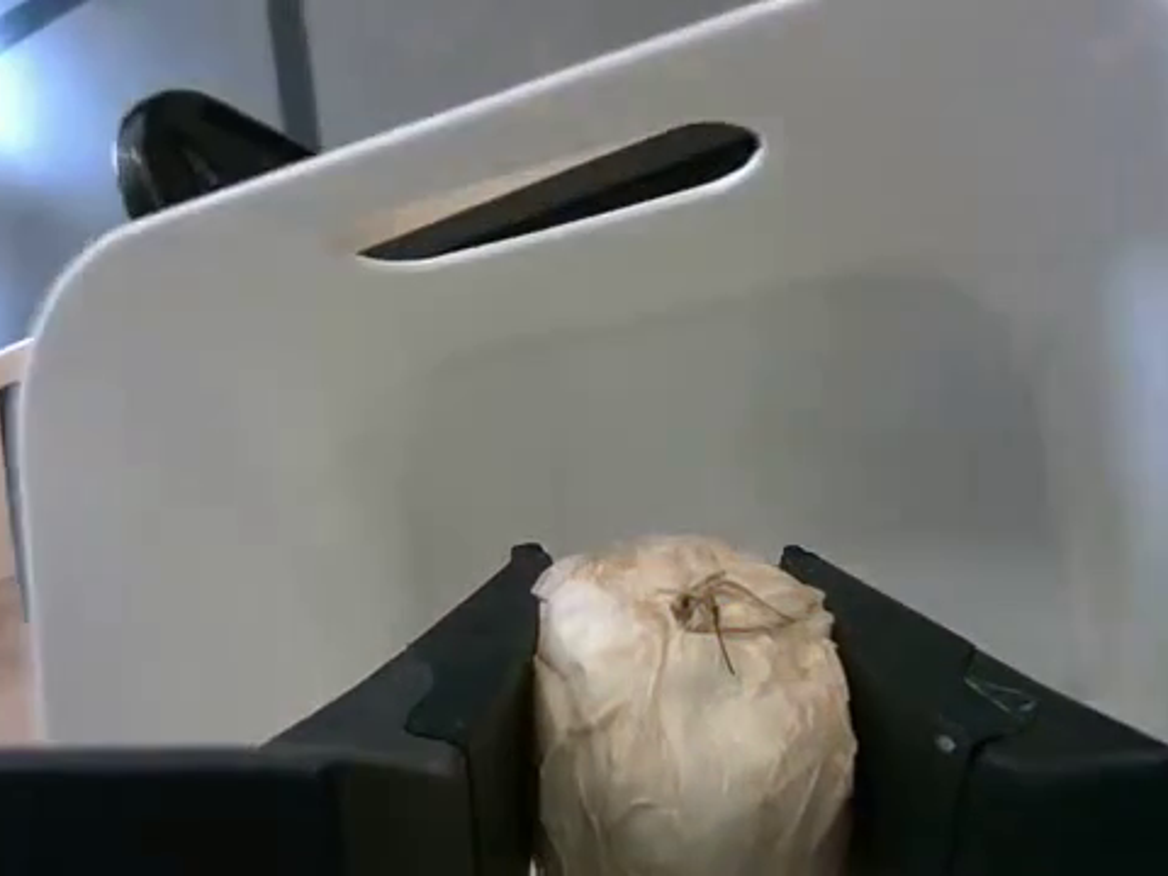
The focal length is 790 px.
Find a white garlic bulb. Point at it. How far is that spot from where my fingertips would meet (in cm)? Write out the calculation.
Where the fingertips would meet: at (669, 583), depth: about 11.0 cm
White garlic bulb: at (694, 733), depth: about 7.1 cm
Ahead = object depth - fingertip depth = 7.1 - 11.0 = -3.9 cm
Right of the fingertips: about -0.1 cm
Down from the fingertips: about 0.7 cm
Total distance = sqrt(ahead^2 + right^2 + down^2) = sqrt((-3.9)^2 + (-0.1)^2 + 0.7^2) = 4.0 cm
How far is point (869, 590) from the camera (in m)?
0.09
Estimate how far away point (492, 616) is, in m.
0.08
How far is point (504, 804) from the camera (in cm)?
7.3
